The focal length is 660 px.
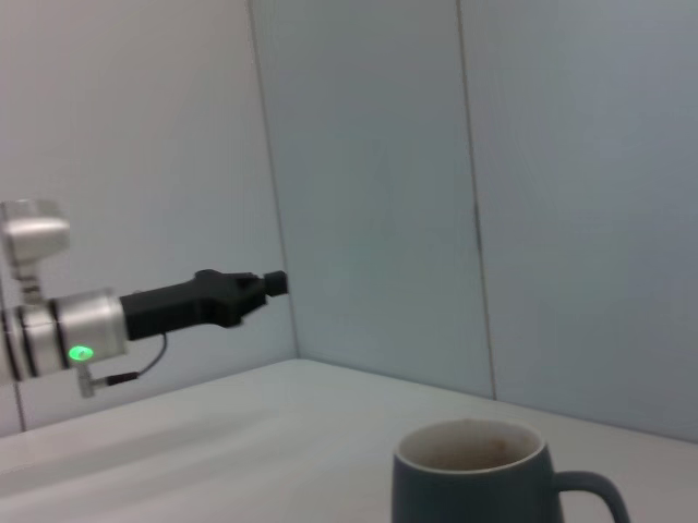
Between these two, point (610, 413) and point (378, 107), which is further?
point (378, 107)

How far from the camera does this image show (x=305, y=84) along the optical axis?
2.957 ft

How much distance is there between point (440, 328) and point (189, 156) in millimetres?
441

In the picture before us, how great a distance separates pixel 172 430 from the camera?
0.72 metres

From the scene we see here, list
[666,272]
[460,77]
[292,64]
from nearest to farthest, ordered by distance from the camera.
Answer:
[666,272] < [460,77] < [292,64]

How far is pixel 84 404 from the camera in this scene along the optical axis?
2.784 feet

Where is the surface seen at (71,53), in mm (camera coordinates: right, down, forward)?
(-363, -267, 849)

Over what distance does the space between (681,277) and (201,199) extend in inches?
25.34

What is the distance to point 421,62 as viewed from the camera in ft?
2.36

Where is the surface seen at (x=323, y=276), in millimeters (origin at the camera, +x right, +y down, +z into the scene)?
(-47, 19, 932)

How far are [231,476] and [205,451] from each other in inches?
3.17

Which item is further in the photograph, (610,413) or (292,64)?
(292,64)

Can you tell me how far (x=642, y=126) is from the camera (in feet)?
1.75

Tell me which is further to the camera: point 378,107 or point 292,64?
point 292,64

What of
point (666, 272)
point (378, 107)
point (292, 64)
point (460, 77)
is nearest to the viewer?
point (666, 272)

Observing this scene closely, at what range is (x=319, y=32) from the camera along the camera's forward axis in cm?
86.0

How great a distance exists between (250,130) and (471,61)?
42.5 cm

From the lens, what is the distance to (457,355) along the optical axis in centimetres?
73.8

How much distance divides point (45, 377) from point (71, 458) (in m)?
0.20

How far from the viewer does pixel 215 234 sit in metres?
0.96

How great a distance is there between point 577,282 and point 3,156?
26.67 inches

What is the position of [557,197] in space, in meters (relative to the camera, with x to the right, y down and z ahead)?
(0.184, -0.060, 0.605)

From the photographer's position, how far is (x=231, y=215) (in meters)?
0.97
